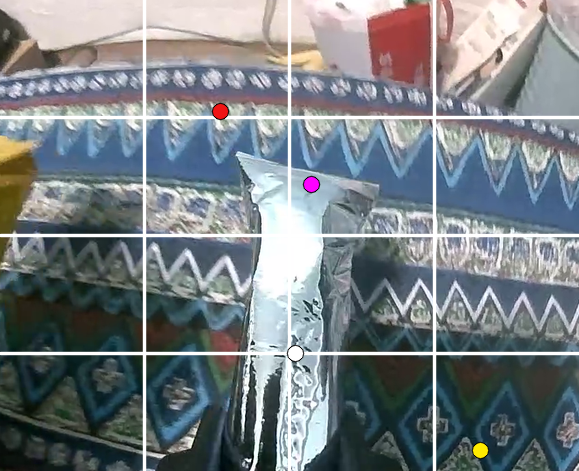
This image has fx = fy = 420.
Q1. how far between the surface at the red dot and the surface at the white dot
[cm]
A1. Approximately 15.9 cm.

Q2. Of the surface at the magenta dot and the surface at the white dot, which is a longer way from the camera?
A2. The surface at the magenta dot, I'd say.

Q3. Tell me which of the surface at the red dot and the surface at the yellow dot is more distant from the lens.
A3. The surface at the red dot is further away.

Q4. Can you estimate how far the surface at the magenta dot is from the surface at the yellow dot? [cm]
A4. ~13.1 cm

